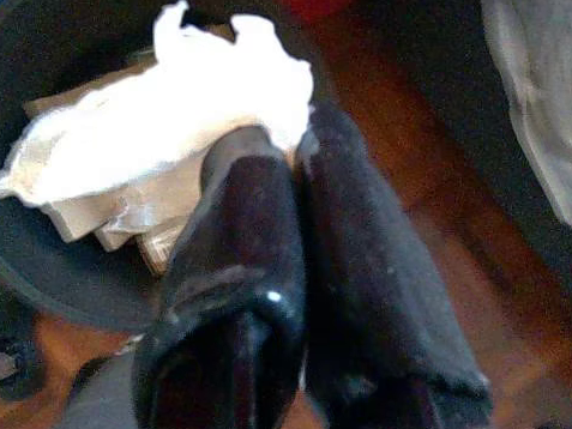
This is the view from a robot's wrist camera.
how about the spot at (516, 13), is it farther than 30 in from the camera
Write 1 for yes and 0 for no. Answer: 0
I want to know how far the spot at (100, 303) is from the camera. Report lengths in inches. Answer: The camera sees the spot at (100, 303) at a depth of 16.2 in.
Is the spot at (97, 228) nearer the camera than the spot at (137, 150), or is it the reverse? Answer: In the depth comparison of the spot at (97, 228) and the spot at (137, 150), the closer one is the spot at (137, 150).
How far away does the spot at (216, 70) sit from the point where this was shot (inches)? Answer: The distance from the camera to the spot at (216, 70) is 3.5 in.
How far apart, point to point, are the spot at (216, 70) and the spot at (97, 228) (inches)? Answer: The spot at (216, 70) and the spot at (97, 228) sit about 16.1 in from each other.
